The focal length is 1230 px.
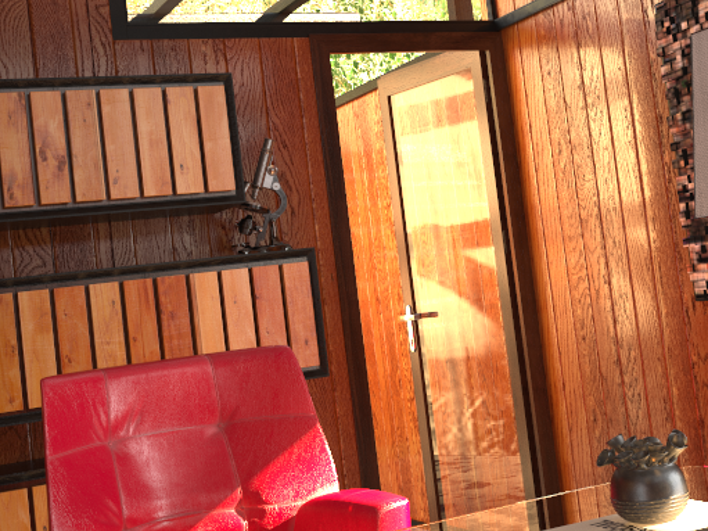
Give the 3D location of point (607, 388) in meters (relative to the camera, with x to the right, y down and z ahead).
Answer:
(0.83, 0.40, 4.01)

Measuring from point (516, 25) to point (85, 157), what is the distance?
5.43 ft

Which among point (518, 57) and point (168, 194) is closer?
point (168, 194)

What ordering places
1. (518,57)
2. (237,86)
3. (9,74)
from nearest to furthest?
(9,74) < (237,86) < (518,57)

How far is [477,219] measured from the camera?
4.53 m

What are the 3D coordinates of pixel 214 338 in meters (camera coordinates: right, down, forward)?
(-0.40, 0.21, 3.57)

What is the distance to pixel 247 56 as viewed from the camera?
4002 millimetres

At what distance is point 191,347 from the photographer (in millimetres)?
3537

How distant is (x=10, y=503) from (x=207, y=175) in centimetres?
103

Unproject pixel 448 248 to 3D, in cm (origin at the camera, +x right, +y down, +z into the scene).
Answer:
(36, -6, 469)

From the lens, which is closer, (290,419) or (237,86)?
(290,419)

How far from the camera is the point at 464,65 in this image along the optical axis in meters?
4.50

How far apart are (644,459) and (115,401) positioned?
4.72 ft

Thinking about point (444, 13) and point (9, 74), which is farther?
point (444, 13)

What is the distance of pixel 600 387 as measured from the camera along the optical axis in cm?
405

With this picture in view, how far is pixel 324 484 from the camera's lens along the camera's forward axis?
2.65 metres

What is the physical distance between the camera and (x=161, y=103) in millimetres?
3551

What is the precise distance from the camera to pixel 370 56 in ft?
42.5

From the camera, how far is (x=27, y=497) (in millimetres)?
3338

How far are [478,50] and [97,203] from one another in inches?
61.6

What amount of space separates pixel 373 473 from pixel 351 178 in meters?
1.99

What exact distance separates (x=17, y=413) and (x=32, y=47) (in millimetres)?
1110

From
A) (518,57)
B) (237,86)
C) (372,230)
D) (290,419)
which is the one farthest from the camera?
(372,230)
